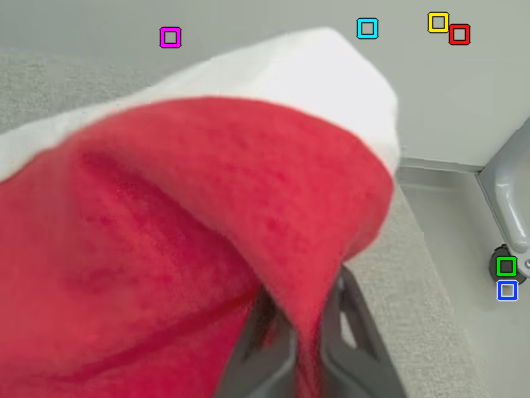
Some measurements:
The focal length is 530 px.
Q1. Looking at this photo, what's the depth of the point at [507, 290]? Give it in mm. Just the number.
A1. 781

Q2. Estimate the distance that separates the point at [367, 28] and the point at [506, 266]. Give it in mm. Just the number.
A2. 414

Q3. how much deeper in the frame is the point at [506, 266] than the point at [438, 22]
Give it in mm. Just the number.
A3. 137

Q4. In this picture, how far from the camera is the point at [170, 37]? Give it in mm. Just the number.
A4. 591

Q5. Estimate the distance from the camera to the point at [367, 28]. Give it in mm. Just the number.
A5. 627

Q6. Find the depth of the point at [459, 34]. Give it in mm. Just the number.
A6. 659

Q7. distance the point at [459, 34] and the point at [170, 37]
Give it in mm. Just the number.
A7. 352

